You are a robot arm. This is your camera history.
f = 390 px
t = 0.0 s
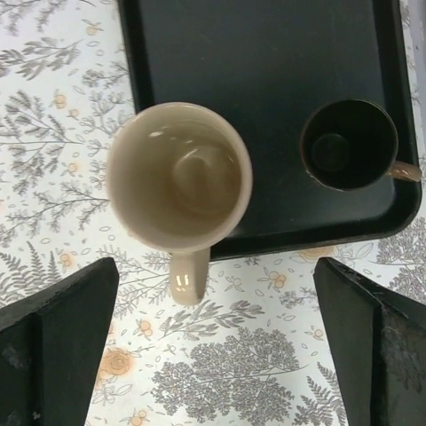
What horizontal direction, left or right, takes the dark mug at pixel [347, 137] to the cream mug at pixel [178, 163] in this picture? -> left
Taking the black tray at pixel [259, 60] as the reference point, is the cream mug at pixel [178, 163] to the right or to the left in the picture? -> left
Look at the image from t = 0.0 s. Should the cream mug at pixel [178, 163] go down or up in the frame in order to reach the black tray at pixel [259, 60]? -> up
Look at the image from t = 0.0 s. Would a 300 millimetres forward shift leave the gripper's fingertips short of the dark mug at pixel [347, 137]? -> no
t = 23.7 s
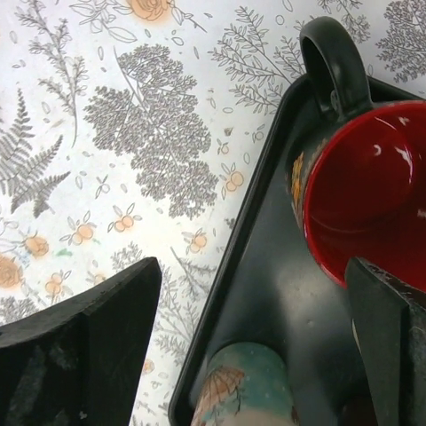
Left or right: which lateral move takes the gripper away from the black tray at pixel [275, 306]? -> left
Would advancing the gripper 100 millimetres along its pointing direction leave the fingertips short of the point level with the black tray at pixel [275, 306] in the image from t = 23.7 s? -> no
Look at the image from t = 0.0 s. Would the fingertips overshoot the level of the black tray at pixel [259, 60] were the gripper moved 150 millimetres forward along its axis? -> no
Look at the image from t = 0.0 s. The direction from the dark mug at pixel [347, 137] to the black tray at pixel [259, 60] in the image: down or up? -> up
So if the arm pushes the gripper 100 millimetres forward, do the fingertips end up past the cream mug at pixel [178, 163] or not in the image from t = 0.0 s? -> no
